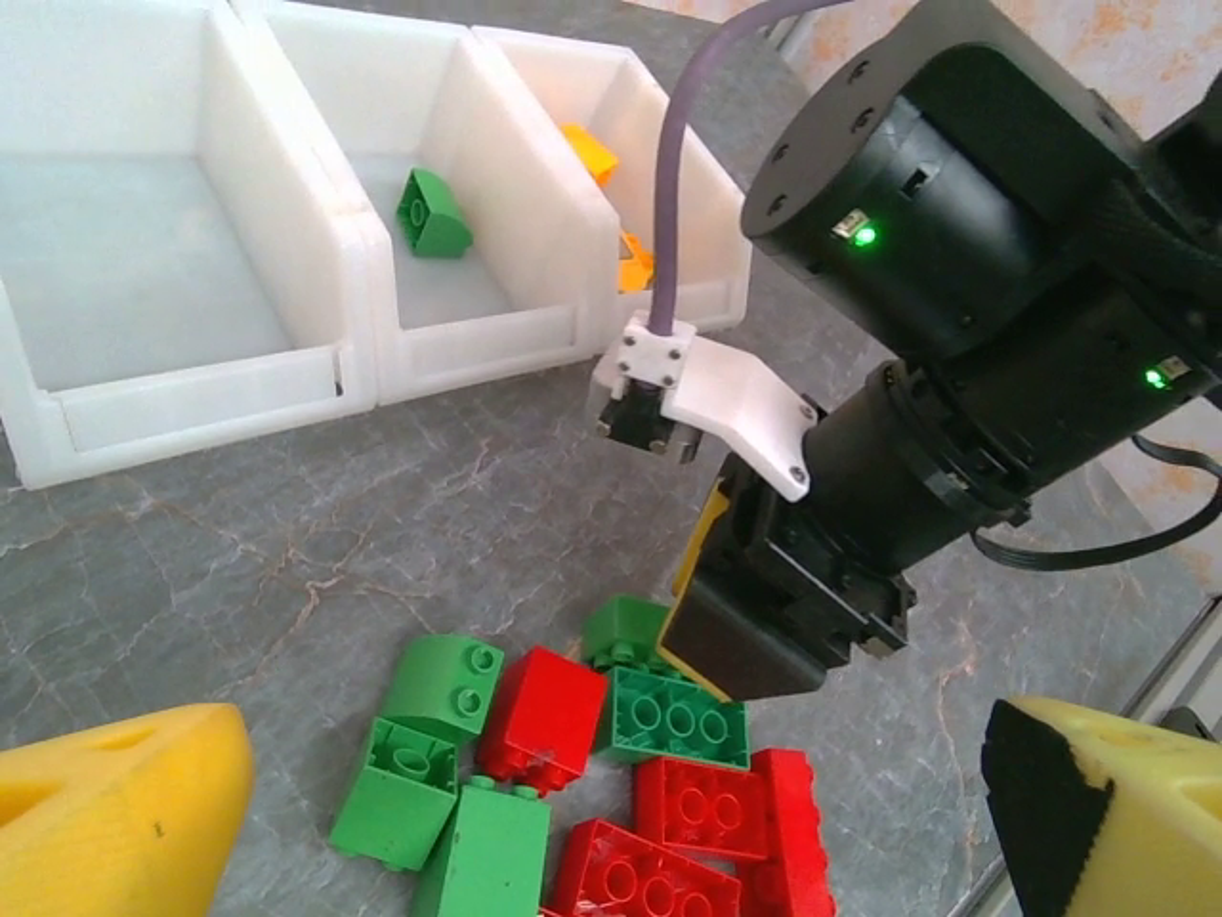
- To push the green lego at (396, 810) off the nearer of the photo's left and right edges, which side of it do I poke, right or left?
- right
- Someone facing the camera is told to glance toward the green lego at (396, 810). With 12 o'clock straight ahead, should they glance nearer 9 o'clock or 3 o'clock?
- 3 o'clock
